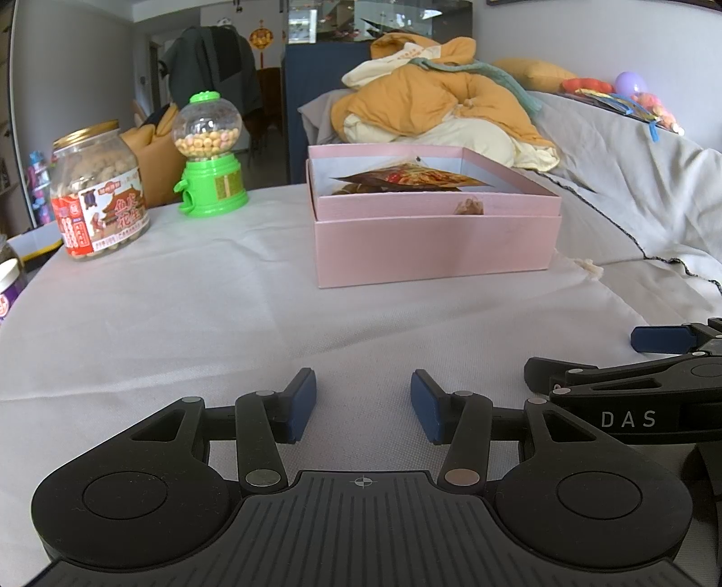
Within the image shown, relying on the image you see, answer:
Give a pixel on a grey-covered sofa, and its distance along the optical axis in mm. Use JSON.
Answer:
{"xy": [632, 190], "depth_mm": 651}

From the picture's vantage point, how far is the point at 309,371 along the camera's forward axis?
141 mm

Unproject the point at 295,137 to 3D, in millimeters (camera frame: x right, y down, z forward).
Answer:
(-315, -758, 1446)

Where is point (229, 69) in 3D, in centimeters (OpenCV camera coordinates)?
(-54.5, -93.6, 107.7)

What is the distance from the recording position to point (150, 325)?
20.0 centimetres

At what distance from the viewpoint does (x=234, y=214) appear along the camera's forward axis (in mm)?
360

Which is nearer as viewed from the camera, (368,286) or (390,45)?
(368,286)

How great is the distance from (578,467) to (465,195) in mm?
196

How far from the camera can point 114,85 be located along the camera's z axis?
2.706m

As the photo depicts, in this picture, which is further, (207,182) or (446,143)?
(446,143)

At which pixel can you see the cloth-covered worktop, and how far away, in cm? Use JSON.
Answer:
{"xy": [180, 316], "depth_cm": 20.9}

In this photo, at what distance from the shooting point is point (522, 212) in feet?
0.760

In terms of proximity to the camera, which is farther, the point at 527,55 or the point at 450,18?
the point at 450,18

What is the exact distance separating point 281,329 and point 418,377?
3.94 inches

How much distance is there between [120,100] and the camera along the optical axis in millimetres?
2908

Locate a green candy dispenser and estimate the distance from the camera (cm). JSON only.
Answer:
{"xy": [210, 155], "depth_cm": 34.0}

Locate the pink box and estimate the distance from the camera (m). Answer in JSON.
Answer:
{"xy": [435, 245], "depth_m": 0.233}

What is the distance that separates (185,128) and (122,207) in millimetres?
114

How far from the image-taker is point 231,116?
335mm

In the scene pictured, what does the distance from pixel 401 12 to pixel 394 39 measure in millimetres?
571

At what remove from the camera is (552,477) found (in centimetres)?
5.5
